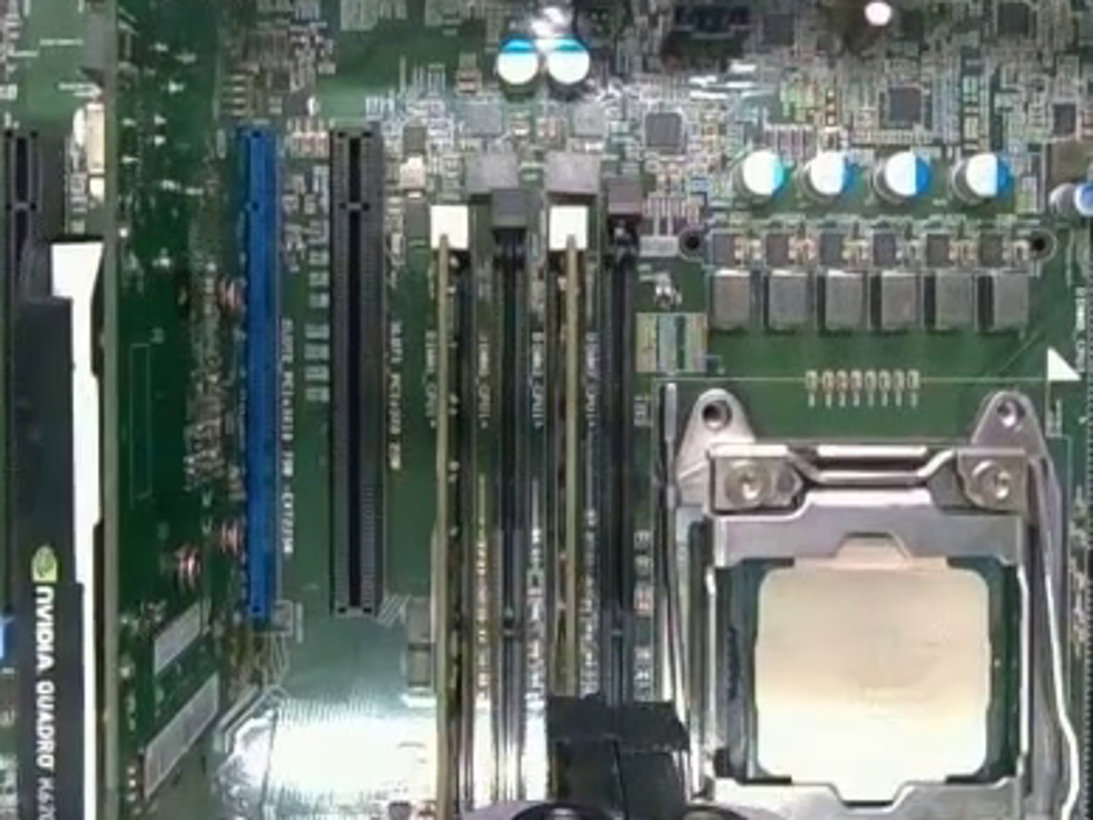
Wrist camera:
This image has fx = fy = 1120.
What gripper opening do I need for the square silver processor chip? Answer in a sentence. I'd put it at 44 mm.
